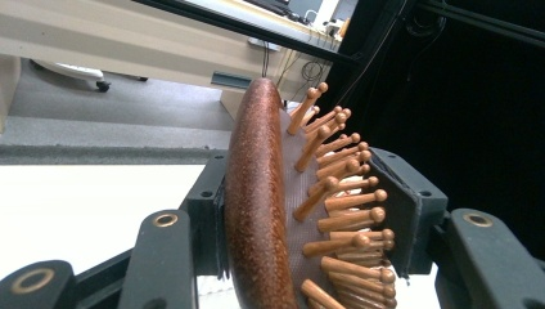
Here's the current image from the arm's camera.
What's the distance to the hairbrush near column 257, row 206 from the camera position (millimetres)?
roughly 62 mm
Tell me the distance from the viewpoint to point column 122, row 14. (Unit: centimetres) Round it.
roughly 103 cm
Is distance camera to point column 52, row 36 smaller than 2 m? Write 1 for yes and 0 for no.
1
